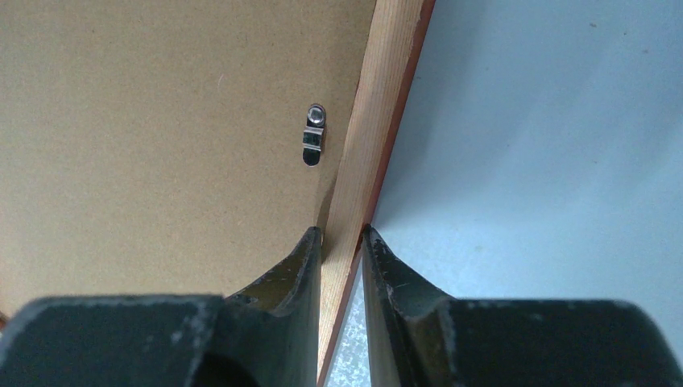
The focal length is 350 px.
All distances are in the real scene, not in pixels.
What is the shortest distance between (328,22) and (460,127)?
63 millimetres

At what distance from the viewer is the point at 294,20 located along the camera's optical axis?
13.3 centimetres

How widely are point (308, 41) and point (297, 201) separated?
7.1cm

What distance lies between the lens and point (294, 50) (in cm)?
14.0

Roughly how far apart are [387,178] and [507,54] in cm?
6.4

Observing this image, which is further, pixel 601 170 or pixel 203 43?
pixel 203 43

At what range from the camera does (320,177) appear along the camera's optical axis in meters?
0.16

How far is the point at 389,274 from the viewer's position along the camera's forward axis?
9.4 centimetres

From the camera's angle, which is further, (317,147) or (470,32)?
(317,147)

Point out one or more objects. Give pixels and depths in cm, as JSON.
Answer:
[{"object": "rail", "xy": [378, 121], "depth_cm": 13.2}]

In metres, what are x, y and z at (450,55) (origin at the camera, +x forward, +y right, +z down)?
(0.120, 0.037, -0.049)

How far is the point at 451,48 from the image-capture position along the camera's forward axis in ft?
0.39

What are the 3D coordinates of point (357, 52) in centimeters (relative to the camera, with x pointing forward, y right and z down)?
(13.3, 0.5, -5.5)

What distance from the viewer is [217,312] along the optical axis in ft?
0.11

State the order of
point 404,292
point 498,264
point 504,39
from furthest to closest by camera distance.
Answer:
point 498,264 > point 504,39 > point 404,292

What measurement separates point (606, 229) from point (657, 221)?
0.048 ft

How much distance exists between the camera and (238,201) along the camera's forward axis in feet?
0.58

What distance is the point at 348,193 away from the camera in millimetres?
146
